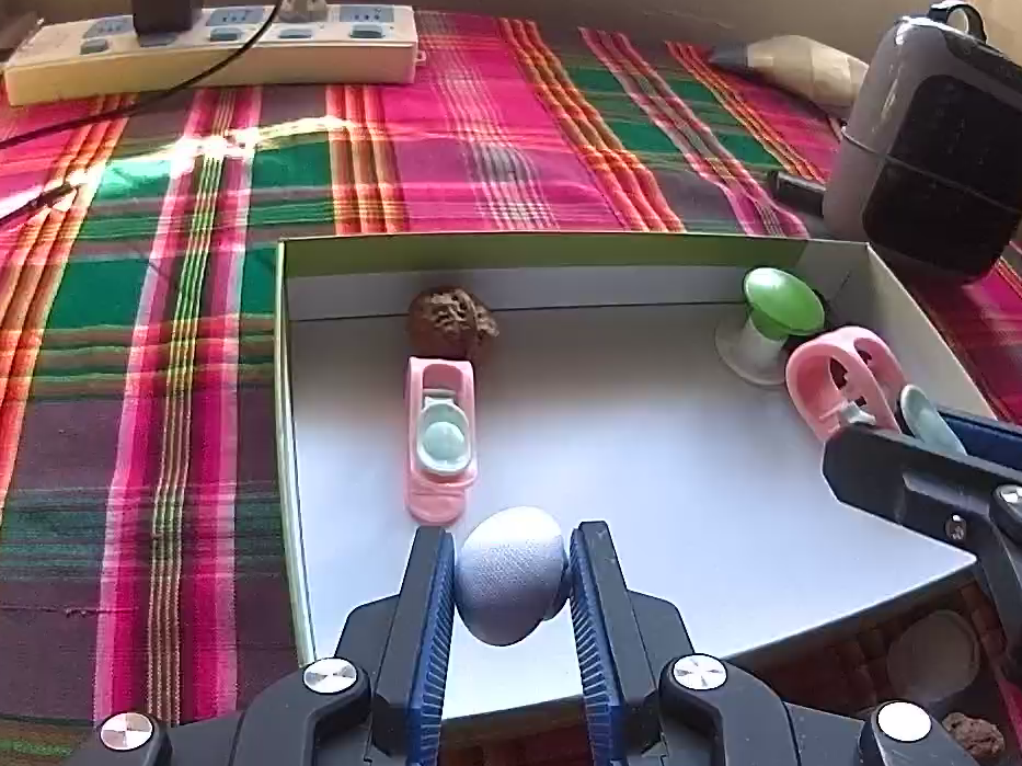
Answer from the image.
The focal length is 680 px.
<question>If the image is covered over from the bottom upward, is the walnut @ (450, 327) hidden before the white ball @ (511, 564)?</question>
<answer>No</answer>
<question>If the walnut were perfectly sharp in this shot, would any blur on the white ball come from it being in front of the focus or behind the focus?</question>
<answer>In front of the focus</answer>
